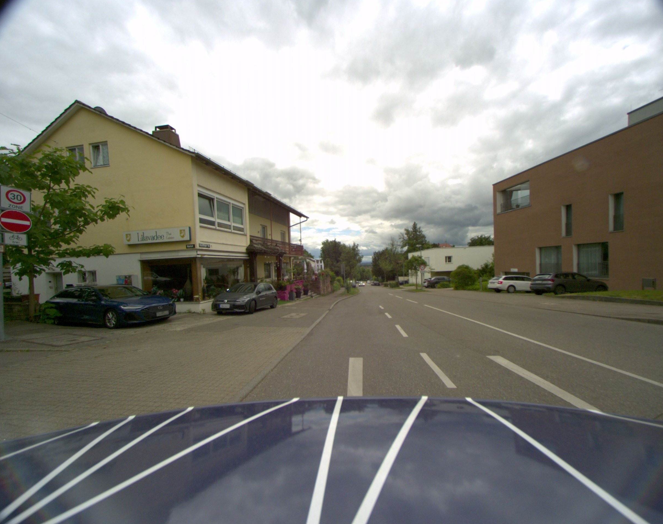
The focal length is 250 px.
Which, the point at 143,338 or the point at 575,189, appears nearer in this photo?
the point at 143,338

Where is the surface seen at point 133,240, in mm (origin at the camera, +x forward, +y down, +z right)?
(11923, -946, -9097)

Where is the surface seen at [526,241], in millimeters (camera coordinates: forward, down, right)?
(22932, -1919, 18507)

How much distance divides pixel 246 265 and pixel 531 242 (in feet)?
81.6

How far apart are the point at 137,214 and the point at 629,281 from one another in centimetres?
2882

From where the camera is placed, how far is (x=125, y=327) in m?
8.14

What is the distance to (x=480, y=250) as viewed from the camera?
158ft

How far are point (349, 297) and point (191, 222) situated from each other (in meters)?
15.1

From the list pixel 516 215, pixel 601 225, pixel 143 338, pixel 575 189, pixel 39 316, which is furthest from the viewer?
pixel 516 215

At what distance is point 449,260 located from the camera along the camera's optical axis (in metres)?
60.1

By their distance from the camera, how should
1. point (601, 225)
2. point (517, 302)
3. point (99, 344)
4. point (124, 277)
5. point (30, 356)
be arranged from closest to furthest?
point (30, 356) < point (99, 344) < point (124, 277) < point (517, 302) < point (601, 225)

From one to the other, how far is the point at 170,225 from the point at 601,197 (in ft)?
88.6

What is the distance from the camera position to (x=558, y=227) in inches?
785

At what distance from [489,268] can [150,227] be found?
150 feet

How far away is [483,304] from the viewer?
14.1 meters

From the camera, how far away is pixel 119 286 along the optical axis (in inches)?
474

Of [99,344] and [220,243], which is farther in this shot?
[220,243]

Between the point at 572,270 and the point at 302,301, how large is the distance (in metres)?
21.5

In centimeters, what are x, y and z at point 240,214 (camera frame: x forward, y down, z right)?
(1555, -282, -550)

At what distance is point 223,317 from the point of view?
445 inches

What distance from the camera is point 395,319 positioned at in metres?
9.49

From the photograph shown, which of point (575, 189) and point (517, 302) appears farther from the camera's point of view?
point (575, 189)

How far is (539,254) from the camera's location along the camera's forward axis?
2186 centimetres
